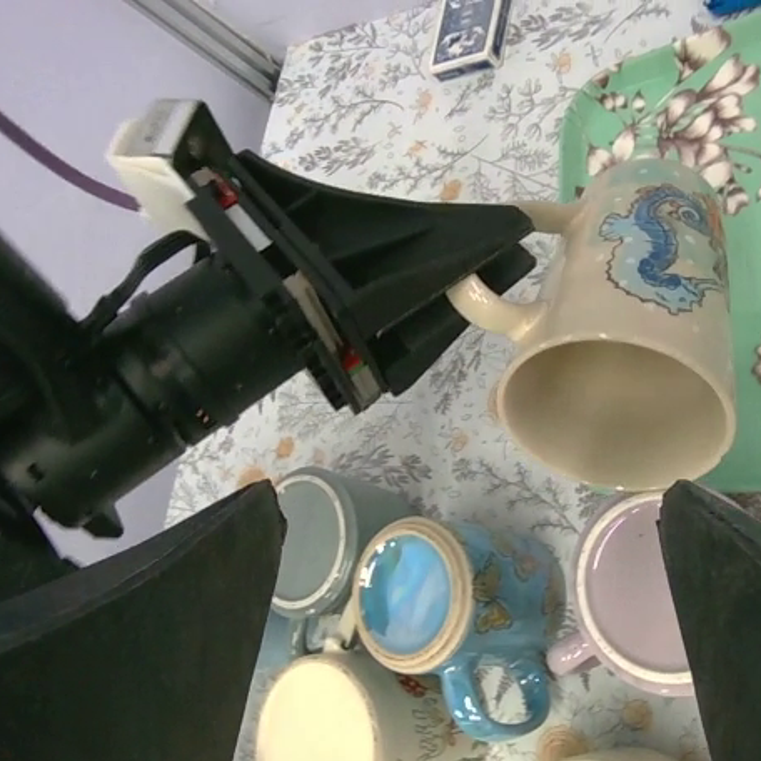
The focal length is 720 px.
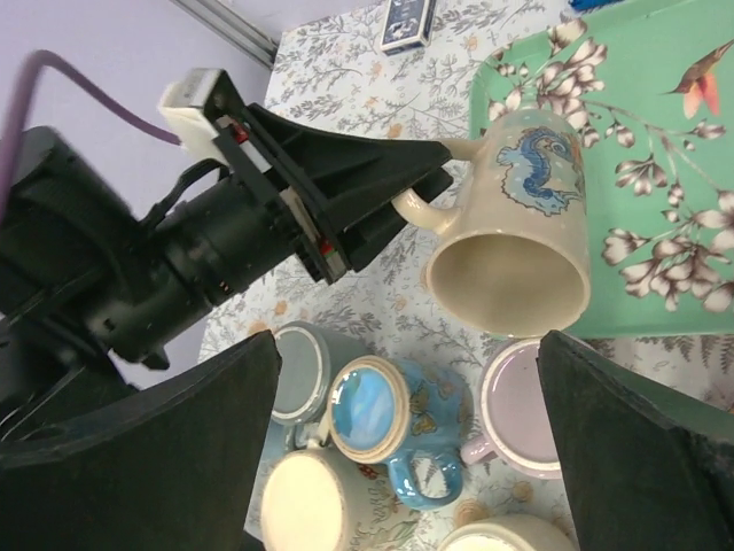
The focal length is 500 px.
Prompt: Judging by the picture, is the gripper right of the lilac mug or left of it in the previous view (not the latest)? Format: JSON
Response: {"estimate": "left"}

